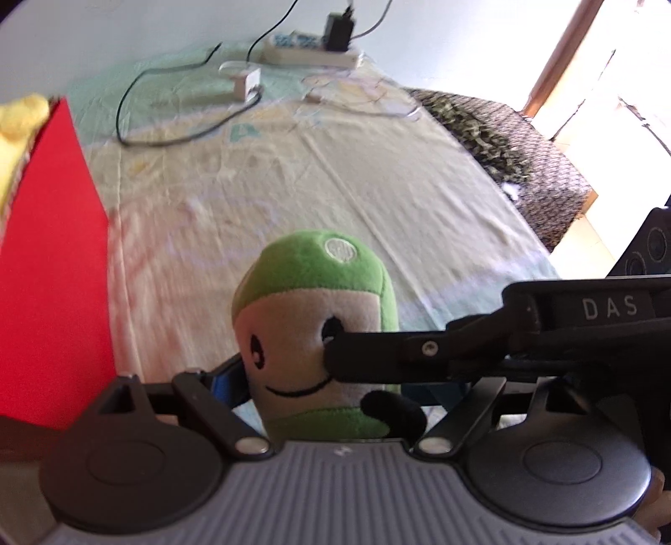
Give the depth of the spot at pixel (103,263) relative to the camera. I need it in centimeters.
18.5 centimeters
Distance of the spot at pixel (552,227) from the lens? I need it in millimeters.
851 millimeters
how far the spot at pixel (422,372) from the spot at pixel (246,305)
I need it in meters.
0.066 meters
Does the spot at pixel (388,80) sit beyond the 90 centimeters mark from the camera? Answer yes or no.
No
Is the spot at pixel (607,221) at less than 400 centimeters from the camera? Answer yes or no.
Yes
